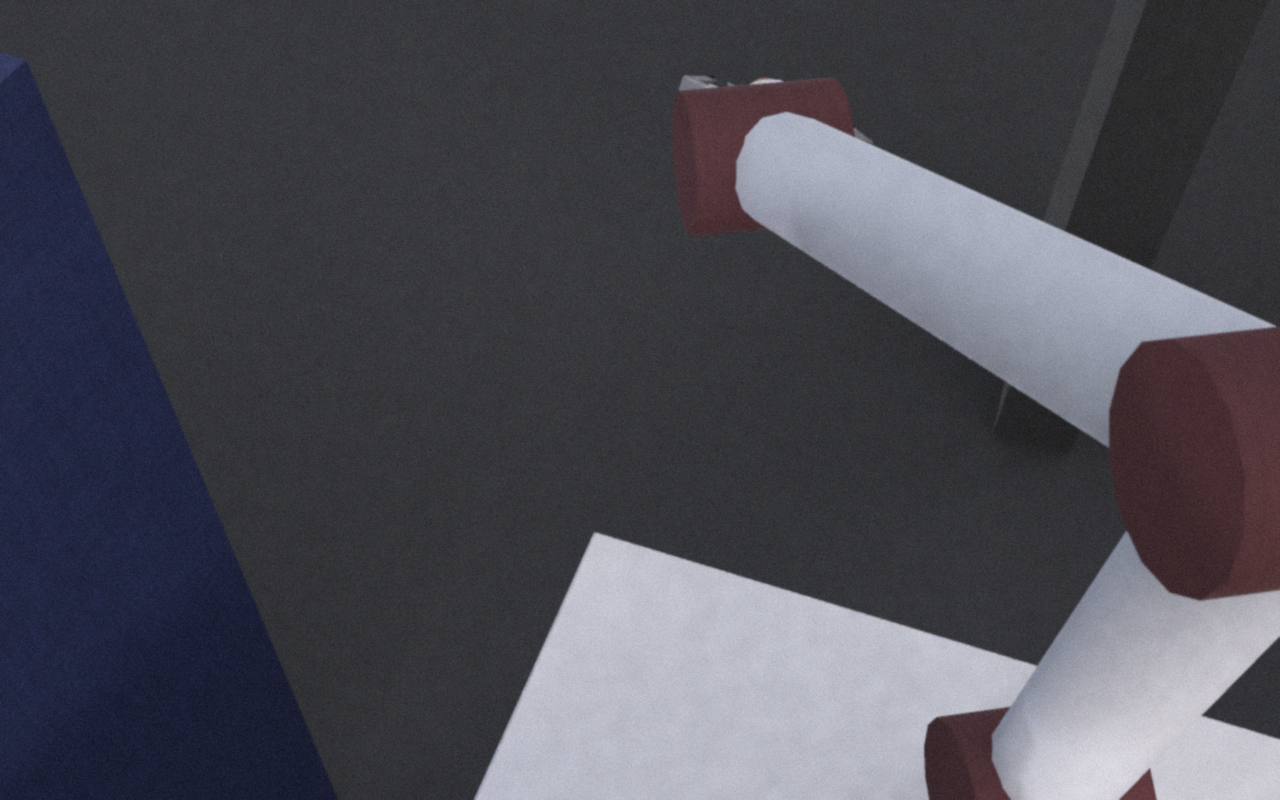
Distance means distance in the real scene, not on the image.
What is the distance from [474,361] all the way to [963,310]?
1607mm

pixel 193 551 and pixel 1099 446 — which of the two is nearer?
pixel 193 551

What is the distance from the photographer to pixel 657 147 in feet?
7.659

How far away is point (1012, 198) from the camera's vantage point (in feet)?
7.406

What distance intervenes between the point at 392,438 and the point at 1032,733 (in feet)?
4.951

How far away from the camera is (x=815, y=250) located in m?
0.542

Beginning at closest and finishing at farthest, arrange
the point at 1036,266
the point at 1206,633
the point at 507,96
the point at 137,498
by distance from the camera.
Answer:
the point at 1206,633, the point at 1036,266, the point at 137,498, the point at 507,96

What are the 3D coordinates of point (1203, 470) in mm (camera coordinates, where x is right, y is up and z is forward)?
(141, -18, 326)

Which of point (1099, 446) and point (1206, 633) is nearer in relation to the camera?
point (1206, 633)

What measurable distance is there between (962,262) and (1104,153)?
1.171 m

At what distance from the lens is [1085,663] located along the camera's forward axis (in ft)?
1.431

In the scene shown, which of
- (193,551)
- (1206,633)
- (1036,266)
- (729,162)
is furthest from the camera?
(193,551)

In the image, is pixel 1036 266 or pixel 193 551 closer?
pixel 1036 266

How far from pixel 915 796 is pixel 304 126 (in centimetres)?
191.9

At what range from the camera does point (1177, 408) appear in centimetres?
33.5

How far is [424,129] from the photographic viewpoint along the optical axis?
2360 mm

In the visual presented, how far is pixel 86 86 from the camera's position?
7.971 feet

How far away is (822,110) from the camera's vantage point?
0.602 meters

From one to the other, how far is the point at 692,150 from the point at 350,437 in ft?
4.577

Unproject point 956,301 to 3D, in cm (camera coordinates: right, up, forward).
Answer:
(10.8, 3.4, 44.4)

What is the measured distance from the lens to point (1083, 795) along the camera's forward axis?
49.3 cm

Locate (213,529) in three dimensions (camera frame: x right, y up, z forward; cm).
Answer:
(-35.4, -10.7, 107.9)

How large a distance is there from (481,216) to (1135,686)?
1889mm
